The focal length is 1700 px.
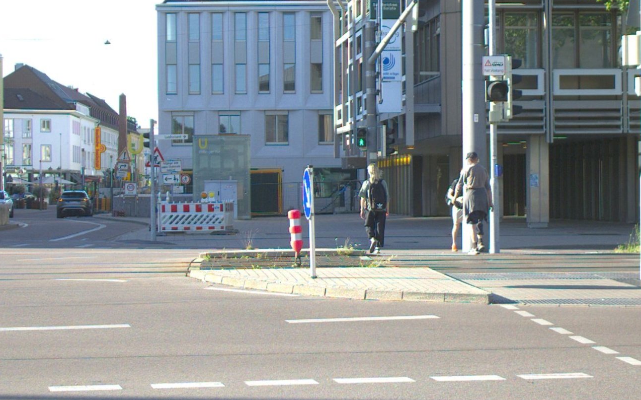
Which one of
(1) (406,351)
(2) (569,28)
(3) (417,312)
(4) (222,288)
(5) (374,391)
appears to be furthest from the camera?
(2) (569,28)

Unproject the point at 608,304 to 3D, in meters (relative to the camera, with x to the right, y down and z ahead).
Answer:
(2.98, 1.07, 17.64)

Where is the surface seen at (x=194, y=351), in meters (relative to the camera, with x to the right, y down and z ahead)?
(-1.02, 1.23, 13.83)

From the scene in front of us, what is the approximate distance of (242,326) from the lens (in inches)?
619

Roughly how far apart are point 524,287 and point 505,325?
3816 mm

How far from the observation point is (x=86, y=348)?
46.3 feet

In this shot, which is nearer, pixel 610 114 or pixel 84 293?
pixel 84 293

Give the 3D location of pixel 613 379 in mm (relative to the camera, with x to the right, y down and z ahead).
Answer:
(2112, 1284, 12297)

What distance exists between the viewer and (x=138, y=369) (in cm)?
1269

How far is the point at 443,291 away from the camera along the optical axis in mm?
18240

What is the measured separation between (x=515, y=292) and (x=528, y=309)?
5.48ft

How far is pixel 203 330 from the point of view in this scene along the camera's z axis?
15.4 metres

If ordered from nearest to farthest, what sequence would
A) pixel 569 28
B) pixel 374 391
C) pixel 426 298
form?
1. pixel 374 391
2. pixel 426 298
3. pixel 569 28

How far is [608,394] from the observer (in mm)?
11602

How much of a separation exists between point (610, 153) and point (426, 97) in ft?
33.1

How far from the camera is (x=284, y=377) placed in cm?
1225

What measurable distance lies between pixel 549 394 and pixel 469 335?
345 cm

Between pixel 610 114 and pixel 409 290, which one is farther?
pixel 610 114

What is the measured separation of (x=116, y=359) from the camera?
13.5 metres

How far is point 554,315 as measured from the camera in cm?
1662

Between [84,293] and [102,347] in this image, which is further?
[84,293]

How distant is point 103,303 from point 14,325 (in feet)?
7.70

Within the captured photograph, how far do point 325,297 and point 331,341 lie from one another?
13.3 feet
